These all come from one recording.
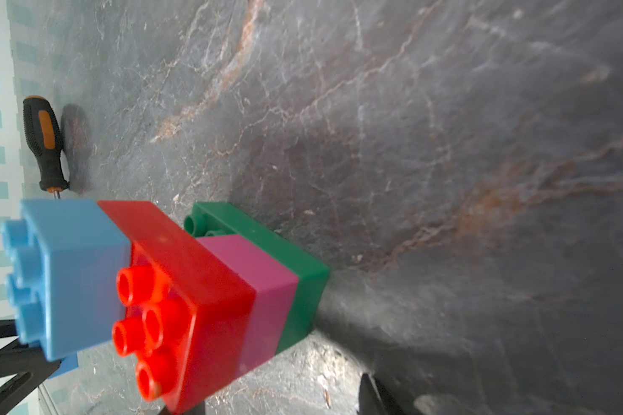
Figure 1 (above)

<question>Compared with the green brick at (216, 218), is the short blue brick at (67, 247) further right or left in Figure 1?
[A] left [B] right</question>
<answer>[A] left</answer>
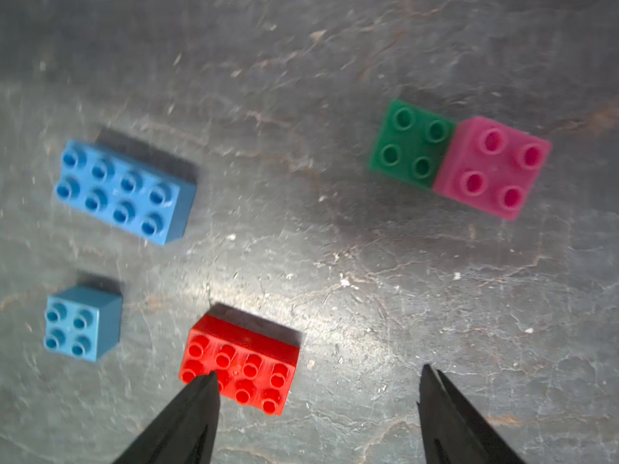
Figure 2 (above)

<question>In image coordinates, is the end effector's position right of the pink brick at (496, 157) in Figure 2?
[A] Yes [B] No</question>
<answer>[B] No</answer>
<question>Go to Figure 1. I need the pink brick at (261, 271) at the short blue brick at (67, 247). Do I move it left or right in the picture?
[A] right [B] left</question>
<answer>[B] left</answer>
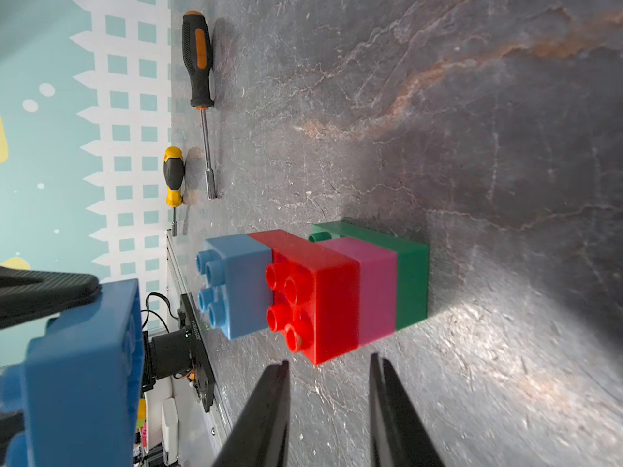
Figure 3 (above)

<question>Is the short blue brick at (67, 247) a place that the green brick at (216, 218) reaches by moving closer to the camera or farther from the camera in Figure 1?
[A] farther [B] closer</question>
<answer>[B] closer</answer>
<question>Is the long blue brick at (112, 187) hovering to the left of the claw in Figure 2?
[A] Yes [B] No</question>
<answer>[A] Yes</answer>
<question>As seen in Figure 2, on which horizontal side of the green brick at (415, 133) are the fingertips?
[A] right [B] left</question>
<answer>[B] left</answer>
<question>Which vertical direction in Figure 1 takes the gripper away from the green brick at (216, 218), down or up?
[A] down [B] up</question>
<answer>[A] down</answer>
